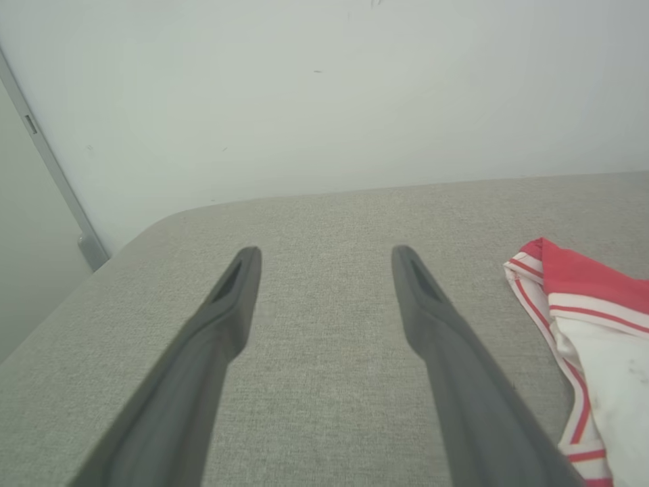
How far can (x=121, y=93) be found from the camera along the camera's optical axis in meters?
0.648

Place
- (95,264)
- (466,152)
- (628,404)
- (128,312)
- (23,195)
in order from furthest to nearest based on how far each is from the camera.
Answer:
(95,264) → (23,195) → (466,152) → (128,312) → (628,404)

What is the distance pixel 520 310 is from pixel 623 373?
8.0 centimetres

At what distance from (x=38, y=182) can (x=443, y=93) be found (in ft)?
2.818

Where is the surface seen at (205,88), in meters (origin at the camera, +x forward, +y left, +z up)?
(0.622, 0.224, 0.295)

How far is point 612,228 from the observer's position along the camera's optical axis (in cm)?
31.1

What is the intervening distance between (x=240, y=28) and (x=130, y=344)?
53.3 centimetres

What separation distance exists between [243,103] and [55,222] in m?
0.527

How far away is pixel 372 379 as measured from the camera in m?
0.227

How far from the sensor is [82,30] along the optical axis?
1.941 ft

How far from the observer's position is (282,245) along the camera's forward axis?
1.261ft

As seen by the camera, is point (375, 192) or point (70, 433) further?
point (375, 192)

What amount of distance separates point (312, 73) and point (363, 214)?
320mm

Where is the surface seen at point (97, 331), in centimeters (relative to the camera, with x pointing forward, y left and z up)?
(32.1, 21.6, -8.4)

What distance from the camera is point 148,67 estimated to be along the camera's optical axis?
2.013 feet

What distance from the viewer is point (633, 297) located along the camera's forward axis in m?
0.206

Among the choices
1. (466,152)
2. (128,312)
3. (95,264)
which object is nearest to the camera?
(128,312)

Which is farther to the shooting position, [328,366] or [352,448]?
[328,366]

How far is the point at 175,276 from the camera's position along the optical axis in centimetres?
37.1

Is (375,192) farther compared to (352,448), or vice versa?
(375,192)

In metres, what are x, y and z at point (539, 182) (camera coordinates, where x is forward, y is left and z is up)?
(0.432, -0.297, 0.084)

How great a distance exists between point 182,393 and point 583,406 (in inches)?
8.59

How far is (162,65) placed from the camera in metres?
0.610
